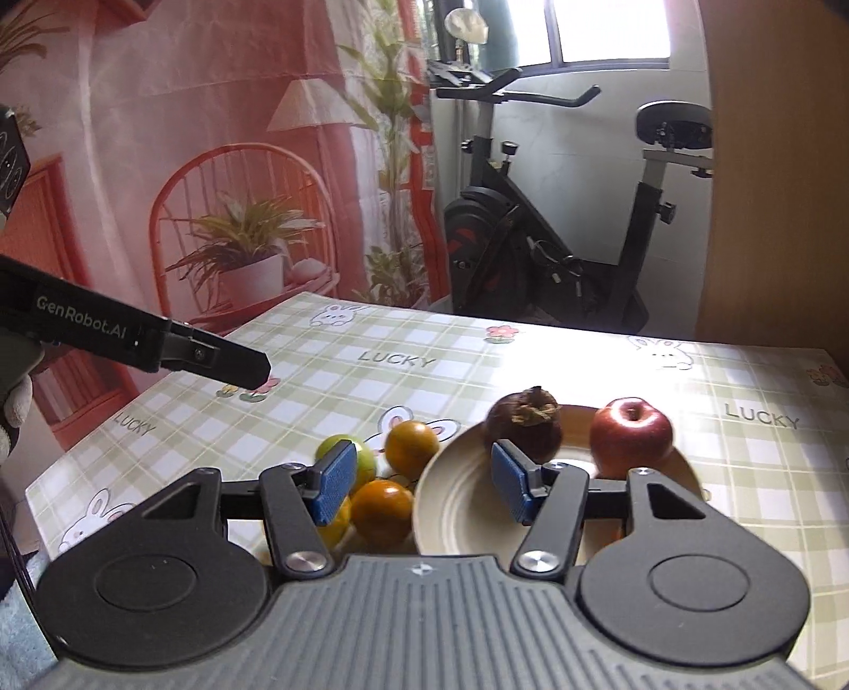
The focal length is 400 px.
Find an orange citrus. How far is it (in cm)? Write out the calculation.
Pixel: (411, 448)
Opposite edges: (392, 470), (426, 424)
Size in the image = √((426 - 392)² + (470 - 424)²) = 57 px
Physical size ≈ 4.3 cm
Depth = focal length · physical size / size in the image = 400 · 4.3 / 57 = 30.2 cm
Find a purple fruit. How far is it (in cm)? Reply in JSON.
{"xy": [525, 430], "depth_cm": 25.4}
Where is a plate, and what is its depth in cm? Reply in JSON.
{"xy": [461, 509], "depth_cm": 25.6}
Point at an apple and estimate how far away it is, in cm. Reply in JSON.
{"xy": [631, 435], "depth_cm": 22.2}
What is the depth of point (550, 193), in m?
1.30
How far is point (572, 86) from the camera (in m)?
1.03
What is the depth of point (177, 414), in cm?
40.1
